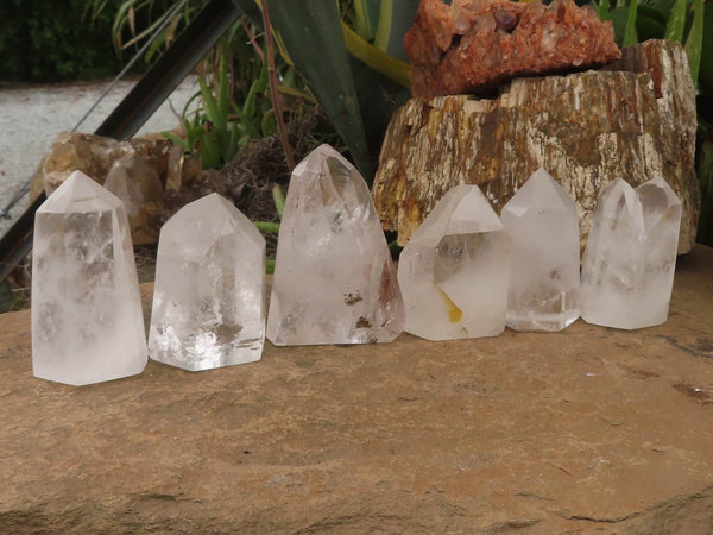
measured depth of point (674, 340): 21 inches
which farther the petrified wood log seen at (548, 138) vs the clear quartz crystal seen at (84, 288): the petrified wood log
line length the petrified wood log seen at (548, 138) to the clear quartz crystal seen at (84, 288): 9 inches
point (349, 246) distance to camera: 21 inches
estimated depth of point (50, 394): 19 inches
camera range to point (376, 339): 21 inches
